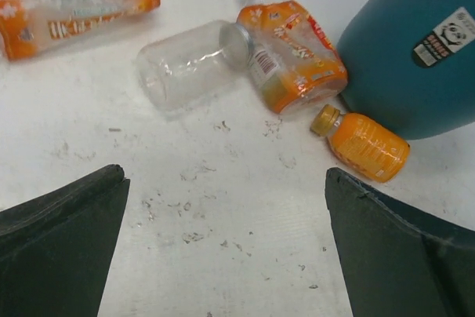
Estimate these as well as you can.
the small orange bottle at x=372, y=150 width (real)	2.5 inches.
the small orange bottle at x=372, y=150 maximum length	4.7 inches.
